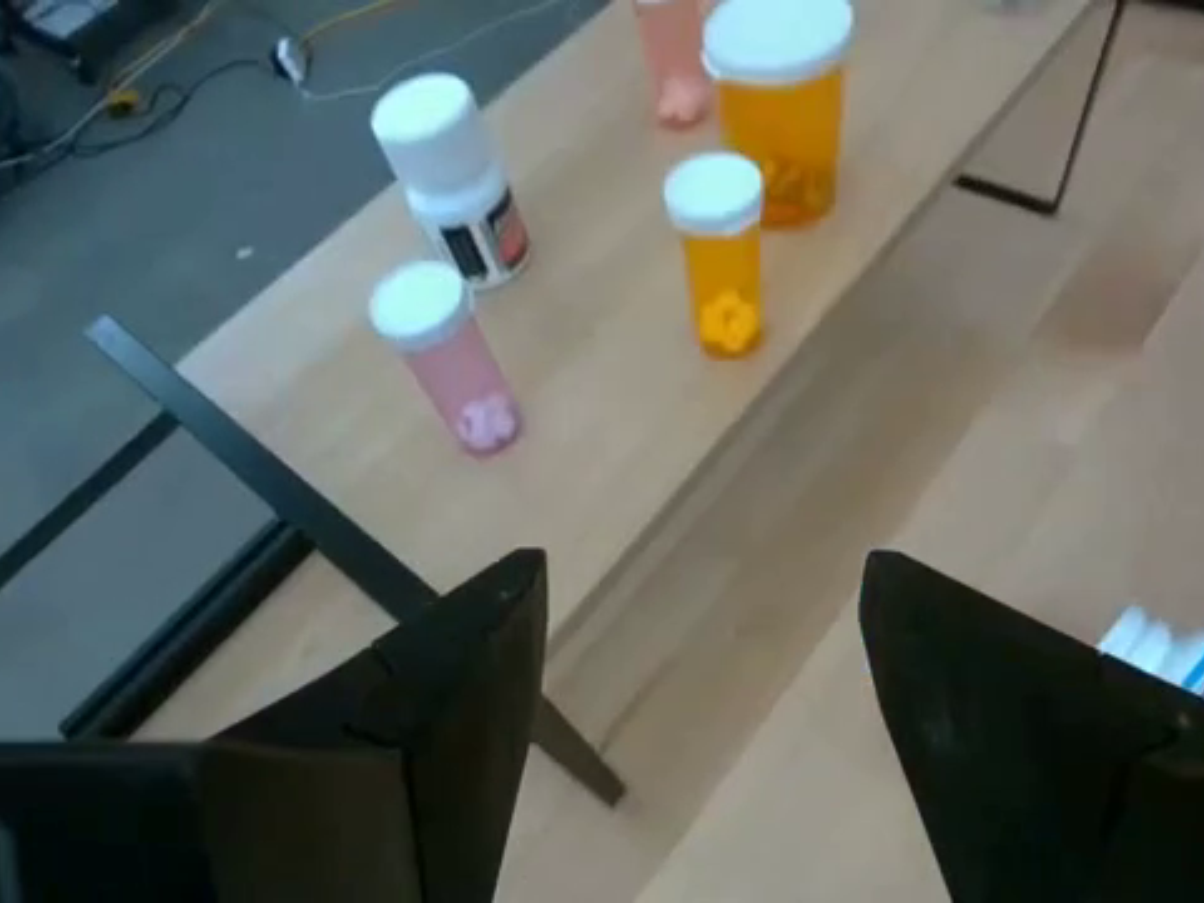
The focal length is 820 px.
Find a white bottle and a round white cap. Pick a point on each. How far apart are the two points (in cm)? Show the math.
White bottle: pixel (1202, 663), depth ≈ 28.9 cm
Round white cap: pixel (422, 304), depth ≈ 22.2 cm
Difference in the image plane ≈ 28.7 cm
Depth difference = 28.9 - 22.2 = 6.7 cm
Distance = √(difference in the image plane² + depth difference²) = √(28.7² + 6.7²) = 29.5 cm
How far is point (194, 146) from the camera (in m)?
2.063
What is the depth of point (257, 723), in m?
0.064
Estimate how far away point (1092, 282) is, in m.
0.435
